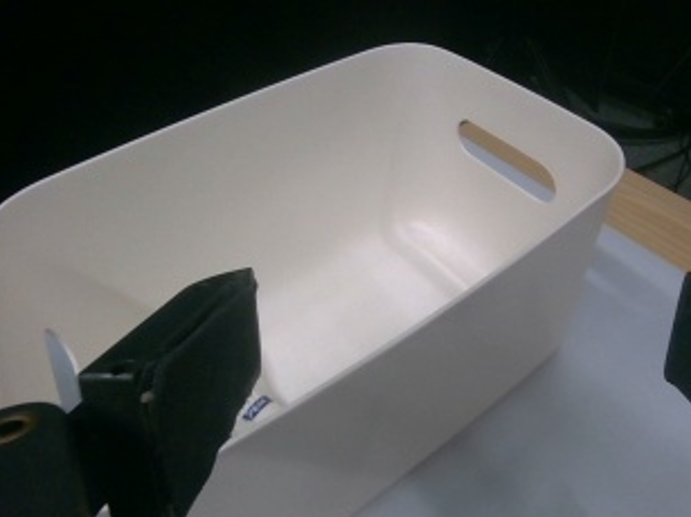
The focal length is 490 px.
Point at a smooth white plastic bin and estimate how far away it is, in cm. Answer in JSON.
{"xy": [322, 185], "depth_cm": 33.9}
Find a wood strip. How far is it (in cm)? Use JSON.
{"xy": [689, 237], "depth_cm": 40.7}
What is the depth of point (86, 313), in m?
0.261
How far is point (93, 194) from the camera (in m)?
0.250
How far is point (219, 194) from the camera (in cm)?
29.5
